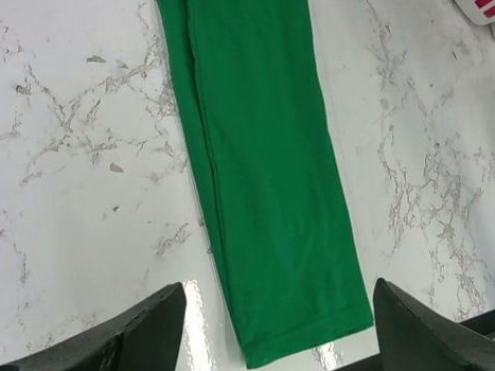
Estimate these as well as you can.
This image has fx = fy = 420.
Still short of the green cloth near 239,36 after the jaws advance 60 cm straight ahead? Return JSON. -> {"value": false}
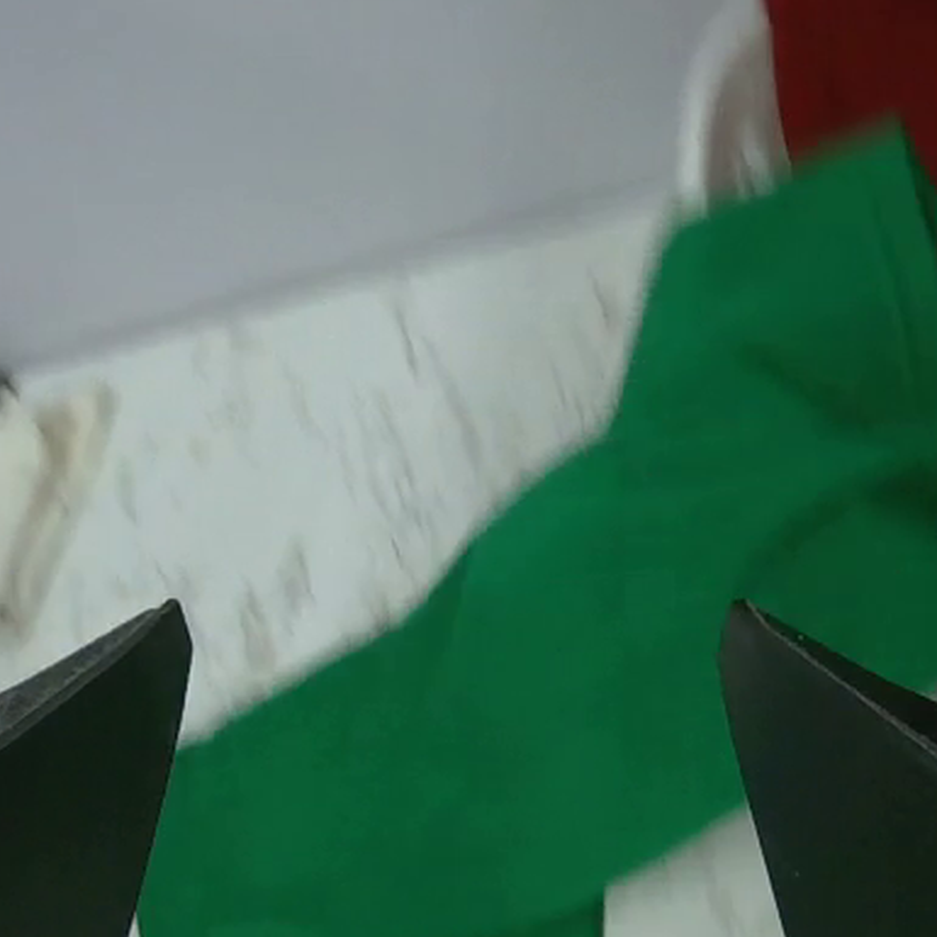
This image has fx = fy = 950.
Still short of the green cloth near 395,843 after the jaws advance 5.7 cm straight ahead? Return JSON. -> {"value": true}
